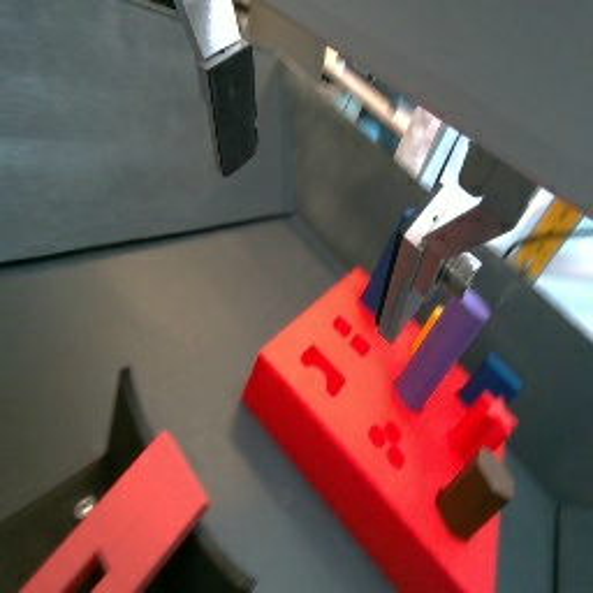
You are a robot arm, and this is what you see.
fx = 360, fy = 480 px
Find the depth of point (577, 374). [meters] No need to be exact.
0.44

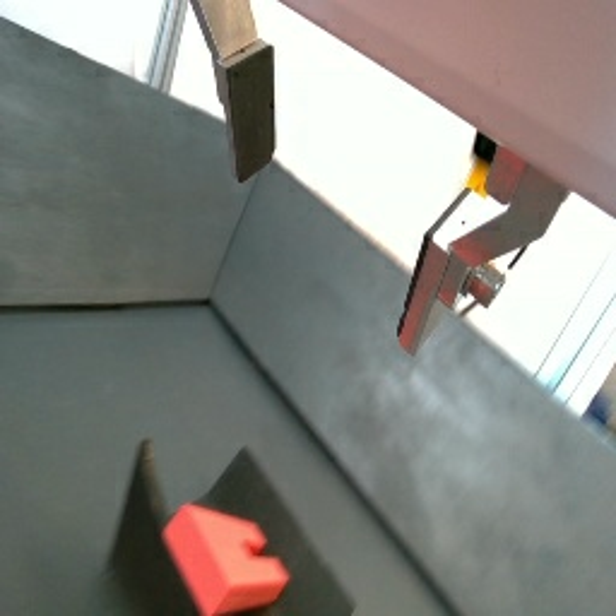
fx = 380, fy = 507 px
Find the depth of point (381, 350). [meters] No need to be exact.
0.44

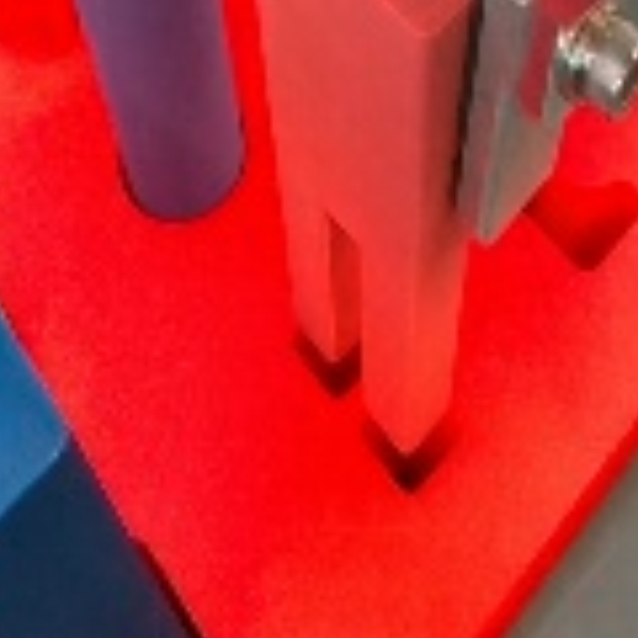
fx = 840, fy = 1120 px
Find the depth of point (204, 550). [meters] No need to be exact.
0.19

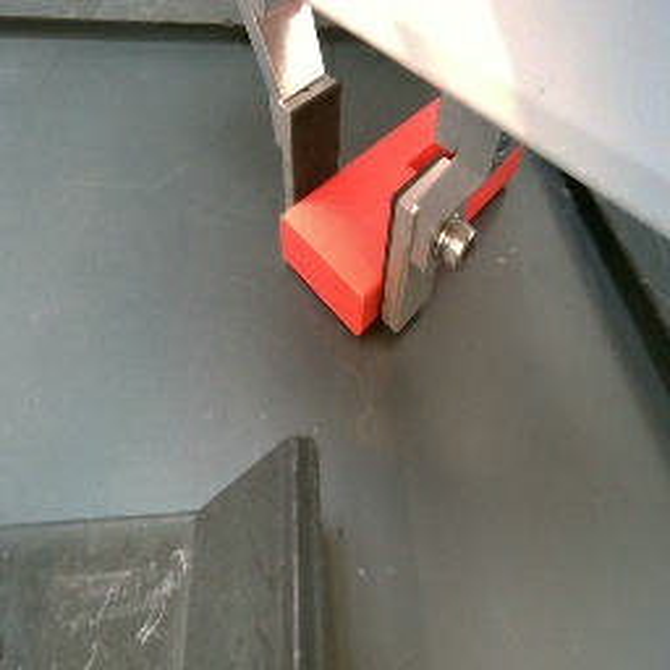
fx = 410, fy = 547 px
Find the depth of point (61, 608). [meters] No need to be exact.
0.09

